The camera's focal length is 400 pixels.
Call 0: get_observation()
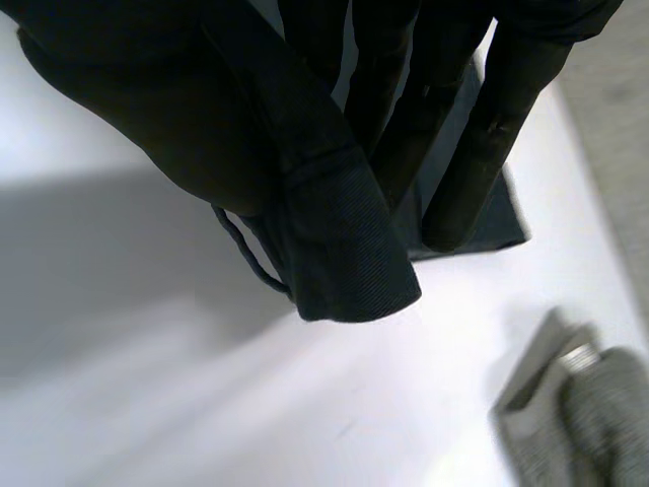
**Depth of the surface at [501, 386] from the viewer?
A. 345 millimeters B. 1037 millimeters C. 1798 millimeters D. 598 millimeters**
A. 345 millimeters

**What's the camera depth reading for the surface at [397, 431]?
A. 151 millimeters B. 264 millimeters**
B. 264 millimeters

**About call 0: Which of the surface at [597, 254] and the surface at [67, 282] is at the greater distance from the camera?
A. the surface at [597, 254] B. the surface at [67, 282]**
A. the surface at [597, 254]

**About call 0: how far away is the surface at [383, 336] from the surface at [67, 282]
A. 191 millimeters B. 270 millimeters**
A. 191 millimeters

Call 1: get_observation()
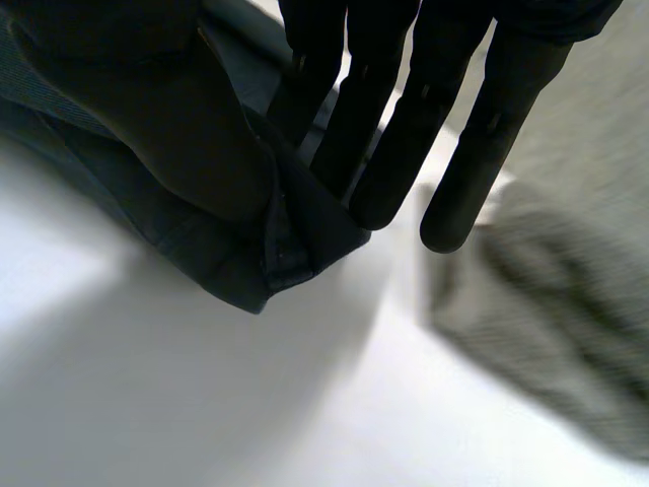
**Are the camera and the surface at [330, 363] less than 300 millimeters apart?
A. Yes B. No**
A. Yes

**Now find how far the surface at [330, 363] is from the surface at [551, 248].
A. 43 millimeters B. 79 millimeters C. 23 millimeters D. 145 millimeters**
D. 145 millimeters

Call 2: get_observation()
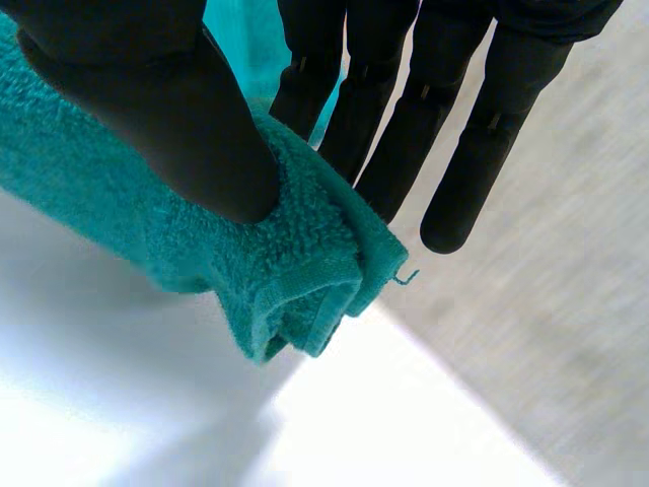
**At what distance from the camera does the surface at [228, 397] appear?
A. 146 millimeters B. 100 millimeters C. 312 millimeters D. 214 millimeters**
C. 312 millimeters

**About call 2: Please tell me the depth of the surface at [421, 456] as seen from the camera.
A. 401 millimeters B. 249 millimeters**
A. 401 millimeters

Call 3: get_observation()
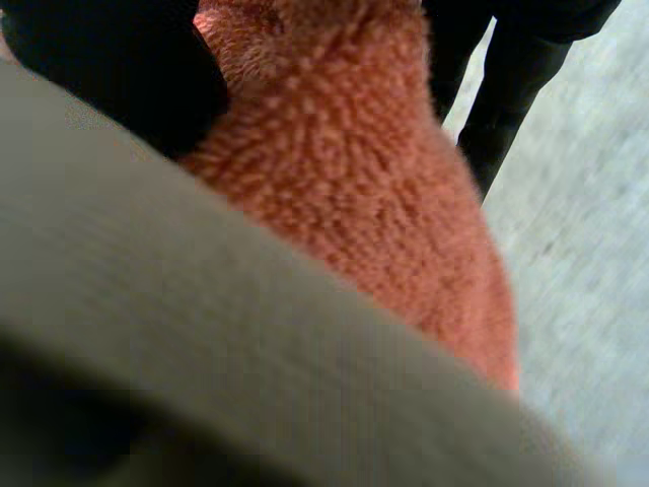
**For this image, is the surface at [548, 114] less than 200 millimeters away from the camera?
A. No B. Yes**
A. No

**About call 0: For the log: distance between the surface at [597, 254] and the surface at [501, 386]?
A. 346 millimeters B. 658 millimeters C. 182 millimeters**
A. 346 millimeters

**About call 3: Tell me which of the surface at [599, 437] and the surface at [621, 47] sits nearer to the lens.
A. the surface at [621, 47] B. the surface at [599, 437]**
B. the surface at [599, 437]

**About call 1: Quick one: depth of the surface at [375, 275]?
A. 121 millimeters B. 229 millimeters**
B. 229 millimeters

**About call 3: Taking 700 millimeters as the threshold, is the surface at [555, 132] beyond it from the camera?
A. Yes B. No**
B. No

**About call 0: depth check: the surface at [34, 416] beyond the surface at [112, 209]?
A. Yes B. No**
B. No

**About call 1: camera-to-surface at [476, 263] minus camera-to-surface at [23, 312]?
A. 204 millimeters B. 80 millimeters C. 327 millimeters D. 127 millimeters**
D. 127 millimeters

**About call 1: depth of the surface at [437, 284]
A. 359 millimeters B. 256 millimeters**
B. 256 millimeters

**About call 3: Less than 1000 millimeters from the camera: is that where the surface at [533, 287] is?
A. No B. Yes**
B. Yes

